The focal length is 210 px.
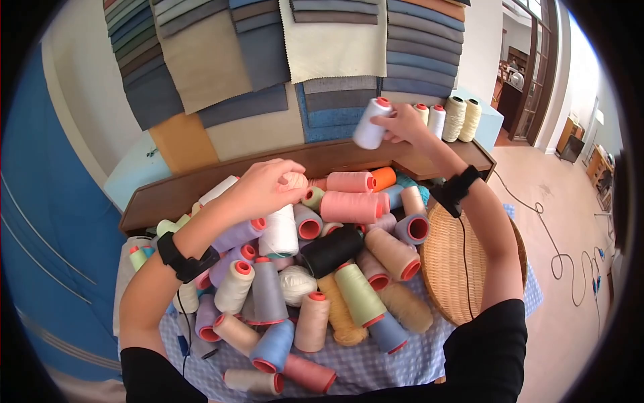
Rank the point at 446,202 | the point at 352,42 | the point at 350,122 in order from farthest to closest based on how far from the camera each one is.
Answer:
the point at 350,122 → the point at 352,42 → the point at 446,202

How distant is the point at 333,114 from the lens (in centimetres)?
49.3

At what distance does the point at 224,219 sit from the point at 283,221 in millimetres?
131

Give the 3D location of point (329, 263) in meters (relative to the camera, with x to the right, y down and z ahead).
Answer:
(0.026, 0.099, 0.322)

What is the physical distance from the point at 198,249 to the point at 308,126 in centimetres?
41.6

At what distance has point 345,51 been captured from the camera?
1.123 feet

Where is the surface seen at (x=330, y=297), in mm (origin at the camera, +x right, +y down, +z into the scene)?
(29, 161, 320)

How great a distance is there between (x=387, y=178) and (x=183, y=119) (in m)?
0.536

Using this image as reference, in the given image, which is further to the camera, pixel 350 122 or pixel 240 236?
pixel 350 122

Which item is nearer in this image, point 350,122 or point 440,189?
point 440,189

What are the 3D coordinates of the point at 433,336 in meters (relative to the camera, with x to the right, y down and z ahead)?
(0.226, 0.253, 0.276)

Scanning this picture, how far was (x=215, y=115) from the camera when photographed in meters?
0.455

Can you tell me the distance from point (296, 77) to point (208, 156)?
343mm

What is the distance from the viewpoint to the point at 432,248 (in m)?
0.388

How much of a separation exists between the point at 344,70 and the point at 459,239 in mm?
473

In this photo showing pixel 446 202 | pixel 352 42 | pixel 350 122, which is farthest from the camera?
pixel 350 122

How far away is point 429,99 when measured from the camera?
45.2 centimetres

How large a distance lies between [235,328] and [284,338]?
0.082 meters

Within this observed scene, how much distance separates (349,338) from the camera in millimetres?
276

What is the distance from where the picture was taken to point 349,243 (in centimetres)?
32.8

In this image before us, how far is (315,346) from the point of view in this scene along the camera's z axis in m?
0.287

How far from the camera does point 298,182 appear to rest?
1.376ft
